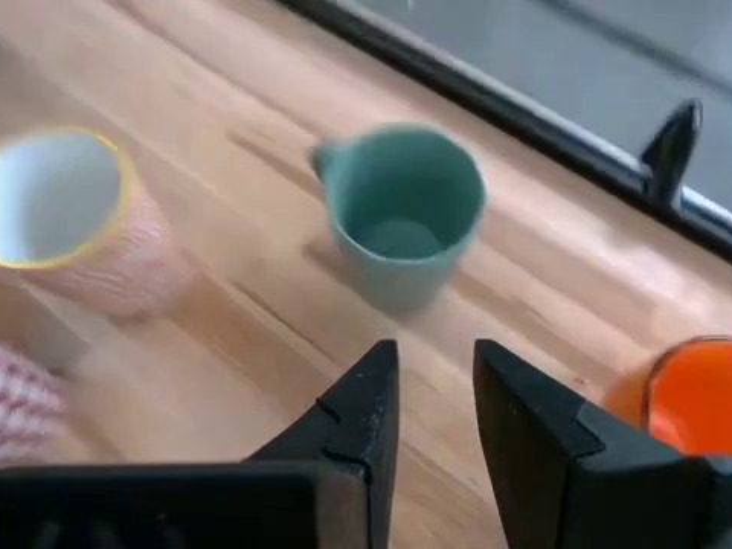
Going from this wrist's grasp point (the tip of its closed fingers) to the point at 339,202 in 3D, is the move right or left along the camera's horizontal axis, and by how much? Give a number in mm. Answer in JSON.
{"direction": "left", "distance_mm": 32}

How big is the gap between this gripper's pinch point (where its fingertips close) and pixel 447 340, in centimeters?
23.1

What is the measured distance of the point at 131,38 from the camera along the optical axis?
453 millimetres

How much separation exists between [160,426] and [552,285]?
0.277 meters

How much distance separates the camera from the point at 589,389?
318 millimetres

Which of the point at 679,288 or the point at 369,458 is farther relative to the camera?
the point at 679,288

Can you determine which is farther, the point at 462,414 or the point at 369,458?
the point at 462,414

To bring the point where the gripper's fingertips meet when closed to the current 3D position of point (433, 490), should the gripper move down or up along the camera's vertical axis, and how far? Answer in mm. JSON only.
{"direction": "down", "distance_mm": 112}

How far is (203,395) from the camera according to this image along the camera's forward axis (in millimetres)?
323

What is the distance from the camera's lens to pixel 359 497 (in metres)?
0.052

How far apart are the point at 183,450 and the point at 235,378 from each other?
5.2 cm

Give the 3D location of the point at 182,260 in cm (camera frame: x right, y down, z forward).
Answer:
(-12.7, -1.0, 35.4)

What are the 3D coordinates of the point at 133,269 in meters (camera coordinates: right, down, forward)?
(-0.130, -0.003, 0.285)

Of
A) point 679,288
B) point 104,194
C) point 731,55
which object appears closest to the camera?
point 104,194

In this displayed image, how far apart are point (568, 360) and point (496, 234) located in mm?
104

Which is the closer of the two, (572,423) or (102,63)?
(572,423)

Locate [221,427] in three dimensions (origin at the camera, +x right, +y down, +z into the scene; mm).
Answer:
(-89, 96, 315)

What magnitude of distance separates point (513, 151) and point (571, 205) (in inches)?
2.52

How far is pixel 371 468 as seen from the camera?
0.197 feet

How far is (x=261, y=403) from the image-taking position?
1.051 feet

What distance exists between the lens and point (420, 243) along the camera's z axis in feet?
1.167

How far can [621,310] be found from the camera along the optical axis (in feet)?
1.114

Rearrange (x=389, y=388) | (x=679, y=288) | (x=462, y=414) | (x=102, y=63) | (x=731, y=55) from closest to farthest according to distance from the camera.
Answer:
(x=389, y=388)
(x=462, y=414)
(x=679, y=288)
(x=102, y=63)
(x=731, y=55)

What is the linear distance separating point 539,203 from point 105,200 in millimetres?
293

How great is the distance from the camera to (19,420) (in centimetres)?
26.9

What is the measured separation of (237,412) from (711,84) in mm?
1804

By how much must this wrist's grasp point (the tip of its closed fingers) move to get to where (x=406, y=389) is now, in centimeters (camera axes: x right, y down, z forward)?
(0.9, 5.6, 21.3)
